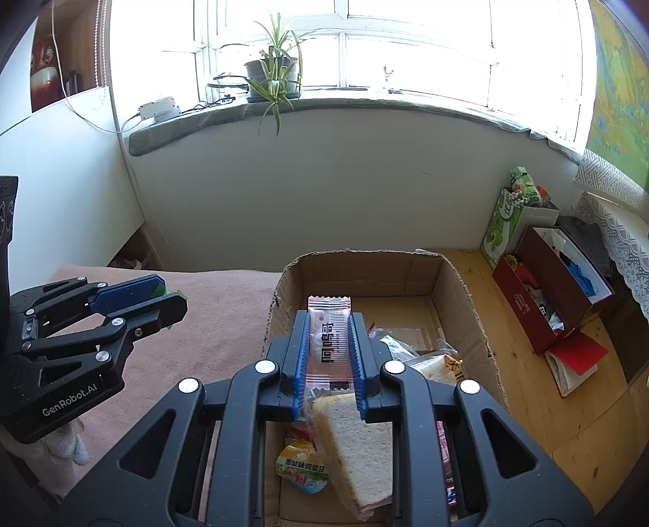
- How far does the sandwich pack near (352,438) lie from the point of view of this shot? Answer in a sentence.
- Seen from the camera, the sandwich pack near (352,438) lies at a depth of 114 millimeters.
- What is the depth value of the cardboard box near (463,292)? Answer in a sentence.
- The cardboard box near (463,292) sits 208 millimeters from the camera.
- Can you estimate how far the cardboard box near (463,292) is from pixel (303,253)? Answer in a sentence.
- Pixel (303,253) and the cardboard box near (463,292) are 608 millimeters apart.
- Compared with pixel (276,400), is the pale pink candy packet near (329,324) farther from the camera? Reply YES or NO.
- YES
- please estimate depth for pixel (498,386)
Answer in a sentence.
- Pixel (498,386) sits 132 millimeters from the camera.
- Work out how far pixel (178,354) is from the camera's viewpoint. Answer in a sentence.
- Pixel (178,354) is at a depth of 228 millimeters.
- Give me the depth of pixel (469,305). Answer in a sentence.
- The depth of pixel (469,305) is 195 millimeters.
